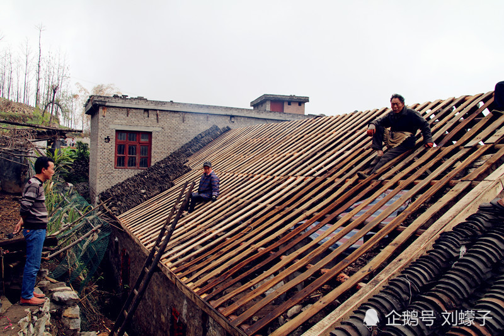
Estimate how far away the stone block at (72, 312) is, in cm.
598.4
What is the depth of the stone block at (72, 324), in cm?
589.5
